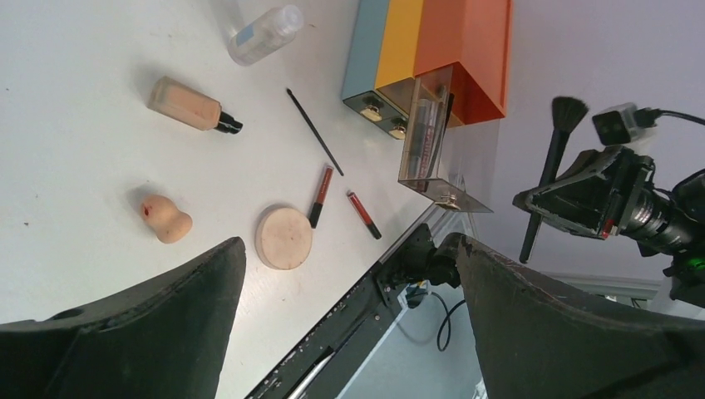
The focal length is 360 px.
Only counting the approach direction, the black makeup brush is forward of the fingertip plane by twenty-three centimetres.
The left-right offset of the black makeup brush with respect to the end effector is twenty-three centimetres to the right.
